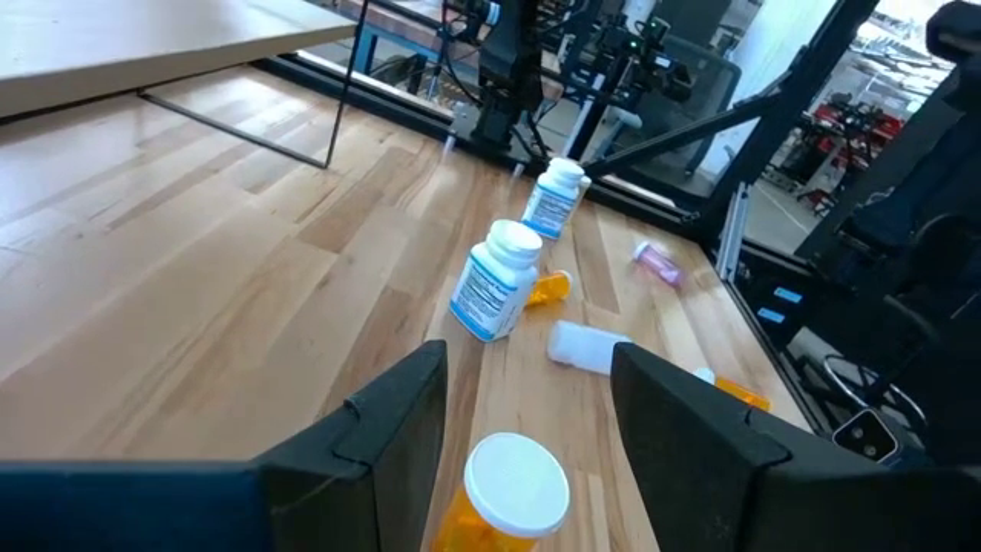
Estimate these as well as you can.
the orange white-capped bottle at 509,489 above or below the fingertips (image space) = below
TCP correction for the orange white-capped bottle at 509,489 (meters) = 0.004 to the left and 0.092 down
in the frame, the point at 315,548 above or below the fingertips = below
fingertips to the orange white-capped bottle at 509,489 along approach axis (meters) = 0.062
